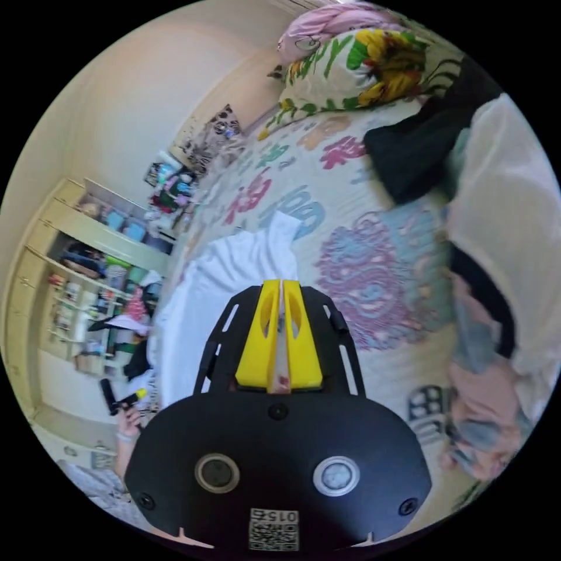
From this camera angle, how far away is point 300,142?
0.416m

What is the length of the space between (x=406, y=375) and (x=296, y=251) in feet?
0.716

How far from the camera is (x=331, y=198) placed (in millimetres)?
249

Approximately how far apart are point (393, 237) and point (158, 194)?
2256 millimetres

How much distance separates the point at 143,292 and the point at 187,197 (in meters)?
1.092

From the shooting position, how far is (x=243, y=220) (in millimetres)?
413

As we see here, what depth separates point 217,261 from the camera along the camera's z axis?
0.413 meters

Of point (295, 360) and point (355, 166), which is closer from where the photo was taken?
point (295, 360)

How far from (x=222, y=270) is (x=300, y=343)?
0.348m

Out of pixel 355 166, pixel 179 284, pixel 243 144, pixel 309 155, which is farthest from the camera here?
pixel 243 144

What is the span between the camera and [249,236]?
1.154 ft

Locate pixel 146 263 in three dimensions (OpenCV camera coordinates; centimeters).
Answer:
(-209.1, -33.4, 204.3)

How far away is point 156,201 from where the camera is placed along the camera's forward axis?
1.504 meters

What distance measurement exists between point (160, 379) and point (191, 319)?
0.391m

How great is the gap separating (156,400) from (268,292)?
2.801ft

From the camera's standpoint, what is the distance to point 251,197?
0.445m

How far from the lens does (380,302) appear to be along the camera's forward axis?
0.157 metres

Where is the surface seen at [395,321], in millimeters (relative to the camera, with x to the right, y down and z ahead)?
(115, 37, 141)

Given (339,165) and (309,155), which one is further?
(309,155)

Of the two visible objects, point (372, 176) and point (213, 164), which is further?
point (213, 164)

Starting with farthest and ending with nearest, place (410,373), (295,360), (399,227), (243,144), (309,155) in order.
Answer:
(243,144), (309,155), (399,227), (410,373), (295,360)

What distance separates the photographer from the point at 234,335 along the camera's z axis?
0.077 meters

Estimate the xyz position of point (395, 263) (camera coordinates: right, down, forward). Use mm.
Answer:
(127, -24, 158)
